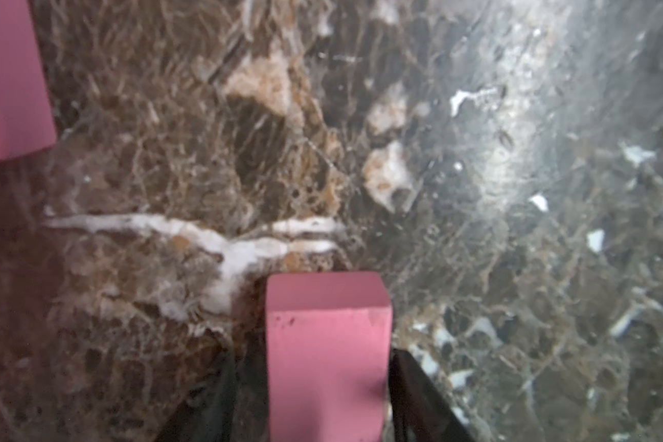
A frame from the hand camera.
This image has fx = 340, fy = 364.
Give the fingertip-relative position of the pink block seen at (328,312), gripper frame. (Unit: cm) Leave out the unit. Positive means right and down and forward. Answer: +0.4, -3.0, -0.9
